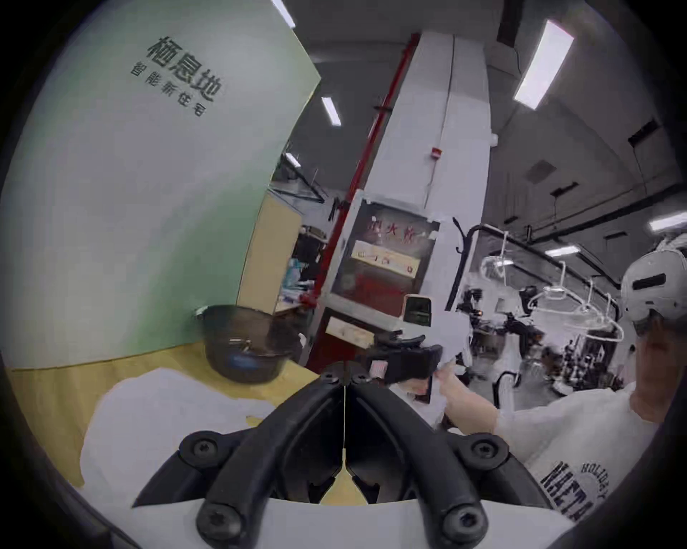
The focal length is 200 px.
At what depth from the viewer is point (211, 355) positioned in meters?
0.520

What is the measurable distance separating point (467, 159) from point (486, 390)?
223.1cm

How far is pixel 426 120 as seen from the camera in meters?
1.491

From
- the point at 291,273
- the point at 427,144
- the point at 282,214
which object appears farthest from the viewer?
the point at 291,273

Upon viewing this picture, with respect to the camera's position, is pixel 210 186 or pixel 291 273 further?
pixel 291 273

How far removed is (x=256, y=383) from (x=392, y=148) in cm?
194.2

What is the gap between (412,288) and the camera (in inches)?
50.58

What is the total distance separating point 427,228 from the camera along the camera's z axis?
1.273 metres

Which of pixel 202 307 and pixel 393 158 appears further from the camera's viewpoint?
pixel 393 158

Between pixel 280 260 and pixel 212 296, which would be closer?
pixel 212 296

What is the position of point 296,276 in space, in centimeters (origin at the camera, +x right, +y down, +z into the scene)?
(-50.3, 1.6, 211.2)

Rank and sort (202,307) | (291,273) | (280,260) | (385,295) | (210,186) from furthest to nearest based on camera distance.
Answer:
(291,273) → (385,295) → (280,260) → (202,307) → (210,186)

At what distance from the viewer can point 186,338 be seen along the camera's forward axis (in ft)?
1.885

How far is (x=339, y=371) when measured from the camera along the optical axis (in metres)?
0.094

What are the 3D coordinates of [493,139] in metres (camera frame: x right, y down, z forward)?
(1.635, -1.476, 1.485)

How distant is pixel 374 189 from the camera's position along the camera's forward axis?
1.598 metres

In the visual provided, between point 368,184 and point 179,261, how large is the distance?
59.60 inches

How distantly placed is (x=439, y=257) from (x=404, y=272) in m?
0.264

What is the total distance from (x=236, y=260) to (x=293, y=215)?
0.471 metres

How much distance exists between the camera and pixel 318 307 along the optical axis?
1.429 metres

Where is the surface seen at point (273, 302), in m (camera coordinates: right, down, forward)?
(-0.430, 0.167, 1.188)

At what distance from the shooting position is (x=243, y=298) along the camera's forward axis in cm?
90.1

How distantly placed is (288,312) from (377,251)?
2.772 feet
